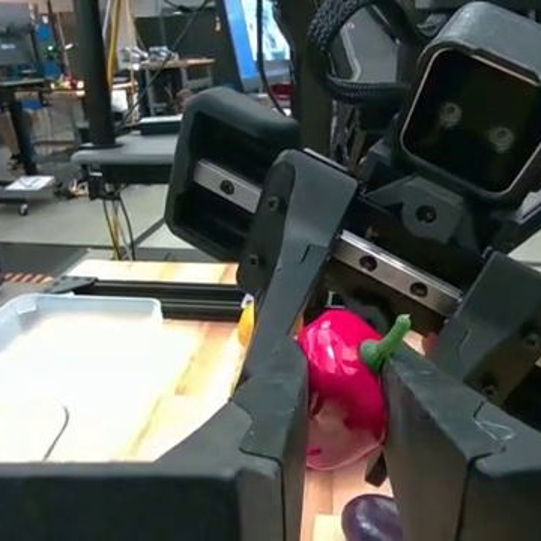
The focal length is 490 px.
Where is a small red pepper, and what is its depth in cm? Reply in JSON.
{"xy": [346, 350], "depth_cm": 9.9}
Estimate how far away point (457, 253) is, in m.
0.166
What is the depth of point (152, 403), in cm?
49.8
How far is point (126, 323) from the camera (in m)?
0.589
